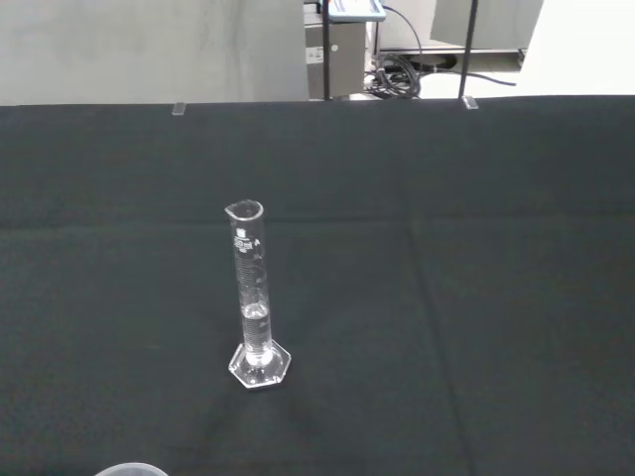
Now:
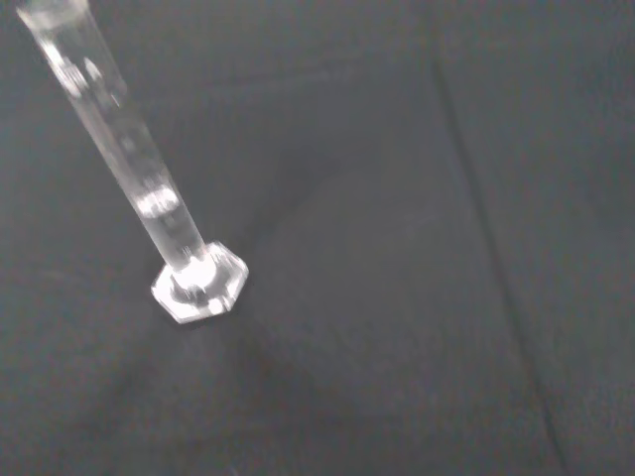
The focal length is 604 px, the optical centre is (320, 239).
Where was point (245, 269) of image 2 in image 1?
[289, 357]
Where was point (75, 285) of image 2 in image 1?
[171, 353]
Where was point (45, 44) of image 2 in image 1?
[239, 228]
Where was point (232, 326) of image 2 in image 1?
[281, 394]
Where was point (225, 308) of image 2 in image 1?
[277, 381]
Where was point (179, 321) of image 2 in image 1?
[247, 387]
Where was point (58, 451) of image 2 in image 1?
[171, 461]
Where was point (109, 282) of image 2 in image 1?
[195, 354]
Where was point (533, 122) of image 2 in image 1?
[473, 285]
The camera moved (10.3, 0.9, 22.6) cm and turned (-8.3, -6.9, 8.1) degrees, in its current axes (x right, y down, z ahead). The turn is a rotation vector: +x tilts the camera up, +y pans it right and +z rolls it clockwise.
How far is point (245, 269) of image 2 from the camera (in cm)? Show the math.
Same point in image 1: (289, 357)
Lens distortion: small
Corrected for the turn = (289, 357) rotated by (8.3, 6.9, -8.1) degrees = (372, 266)
Disparity in x = 372 − 245 = 127 px
Pixels from centre = 372 − 320 = 52 px
Depth = (focal length × move right − pixels from centre × move ahead) ÷ disparity = (604 × 10.3 − 52 × 22.6) ÷ 127 = (6221.2 − 1175.2) ÷ 127 = 5046 ÷ 127 = 39.7 cm
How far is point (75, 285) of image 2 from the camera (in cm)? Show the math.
Same point in image 1: (171, 353)
Lens distortion: small
Corrected for the turn = (171, 353) rotated by (8.3, 6.9, -8.1) degrees = (259, 277)
Disparity in x = 259 − 75 = 184 px
Pixels from centre = 259 − 320 = -61 px
Depth = (focal length × move right − pixels from centre × move ahead) ÷ disparity = (604 × 10.3 − (-61) × 22.6) ÷ 184 = (6221.2 − (-1378.6)) ÷ 184 = 7599.8 ÷ 184 = 41.3 cm
